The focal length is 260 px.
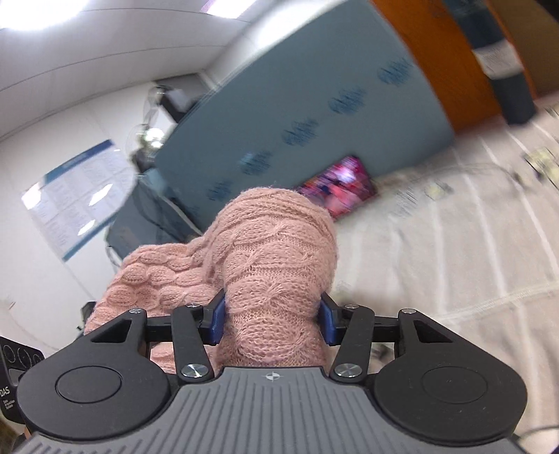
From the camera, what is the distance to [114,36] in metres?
1.563

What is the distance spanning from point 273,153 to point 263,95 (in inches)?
3.65

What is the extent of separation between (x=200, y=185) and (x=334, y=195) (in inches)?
9.23

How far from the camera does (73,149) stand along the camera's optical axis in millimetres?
1937

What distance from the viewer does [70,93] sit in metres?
1.776

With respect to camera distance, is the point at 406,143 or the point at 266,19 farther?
the point at 266,19

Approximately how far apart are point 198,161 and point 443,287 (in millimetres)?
407

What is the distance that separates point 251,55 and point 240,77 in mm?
3931

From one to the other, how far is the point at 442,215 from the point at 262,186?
28.6 centimetres

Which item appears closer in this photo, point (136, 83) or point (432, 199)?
point (432, 199)

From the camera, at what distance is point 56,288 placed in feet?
5.017

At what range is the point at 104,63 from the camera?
1.812 meters

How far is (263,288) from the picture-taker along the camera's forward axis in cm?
10.8

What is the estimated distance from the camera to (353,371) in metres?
0.056

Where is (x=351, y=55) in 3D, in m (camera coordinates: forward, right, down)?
(0.291, 0.114, -0.249)

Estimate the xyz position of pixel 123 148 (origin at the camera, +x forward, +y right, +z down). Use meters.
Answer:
(2.383, -1.570, -0.905)

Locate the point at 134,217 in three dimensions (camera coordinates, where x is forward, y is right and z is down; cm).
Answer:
(60.4, -34.6, -3.9)

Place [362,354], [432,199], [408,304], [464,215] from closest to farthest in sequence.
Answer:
[362,354]
[408,304]
[464,215]
[432,199]

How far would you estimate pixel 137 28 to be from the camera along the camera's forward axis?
168.4 centimetres

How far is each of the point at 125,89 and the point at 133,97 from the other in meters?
0.171

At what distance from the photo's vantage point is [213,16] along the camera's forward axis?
2.329m

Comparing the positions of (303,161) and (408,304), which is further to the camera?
(303,161)

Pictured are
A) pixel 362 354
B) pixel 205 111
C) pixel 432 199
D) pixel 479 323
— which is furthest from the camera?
pixel 205 111
